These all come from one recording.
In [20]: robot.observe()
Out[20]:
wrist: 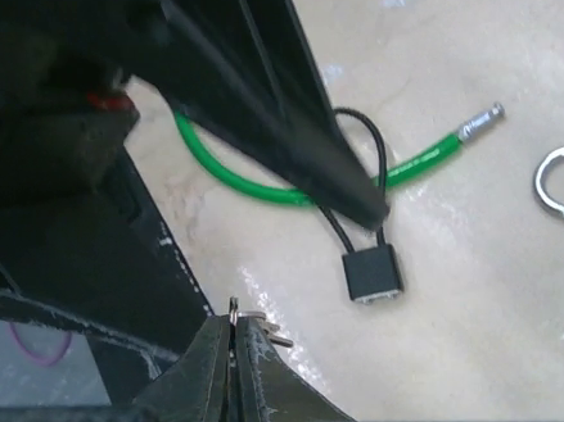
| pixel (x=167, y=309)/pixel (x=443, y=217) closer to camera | pixel (x=167, y=309) |
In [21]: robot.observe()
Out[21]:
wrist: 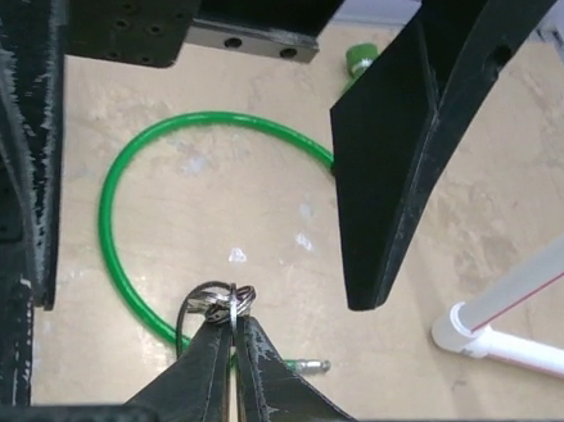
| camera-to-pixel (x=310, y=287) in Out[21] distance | 52.4 cm |
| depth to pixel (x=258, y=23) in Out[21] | 18.5 cm |
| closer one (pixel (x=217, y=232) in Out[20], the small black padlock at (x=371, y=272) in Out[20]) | the small black padlock at (x=371, y=272) in Out[20] |
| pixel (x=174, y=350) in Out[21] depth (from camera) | 45.8 cm |
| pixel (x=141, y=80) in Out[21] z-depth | 60.9 cm |
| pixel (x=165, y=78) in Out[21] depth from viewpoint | 61.8 cm |
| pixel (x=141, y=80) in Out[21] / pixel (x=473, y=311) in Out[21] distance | 41.0 cm |
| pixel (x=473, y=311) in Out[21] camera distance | 47.0 cm |
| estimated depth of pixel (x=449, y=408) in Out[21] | 49.5 cm |
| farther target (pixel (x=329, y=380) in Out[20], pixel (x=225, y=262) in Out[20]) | pixel (x=225, y=262) in Out[20] |
